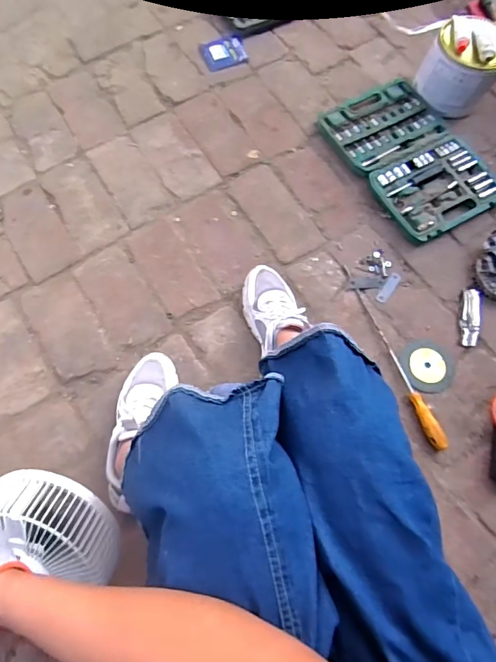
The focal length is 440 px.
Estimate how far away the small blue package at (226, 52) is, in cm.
111.3
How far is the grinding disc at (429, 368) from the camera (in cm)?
85.0
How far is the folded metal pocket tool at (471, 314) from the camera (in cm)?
87.4
